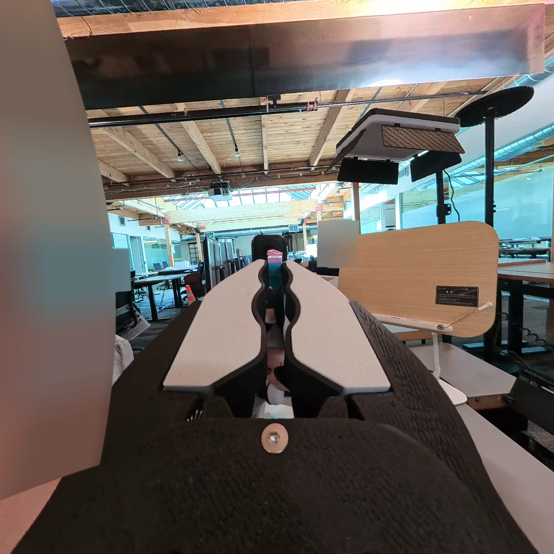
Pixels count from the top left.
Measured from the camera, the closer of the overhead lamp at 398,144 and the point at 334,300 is the point at 334,300.
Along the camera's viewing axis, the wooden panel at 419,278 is 0.5 meters out.
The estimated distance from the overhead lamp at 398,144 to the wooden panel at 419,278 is 0.3 meters.
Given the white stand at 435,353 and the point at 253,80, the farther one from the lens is the point at 253,80.
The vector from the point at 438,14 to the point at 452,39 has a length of 0.2 meters.
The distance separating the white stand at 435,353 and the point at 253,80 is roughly 2.4 meters.
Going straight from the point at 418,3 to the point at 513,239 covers 3.6 meters.
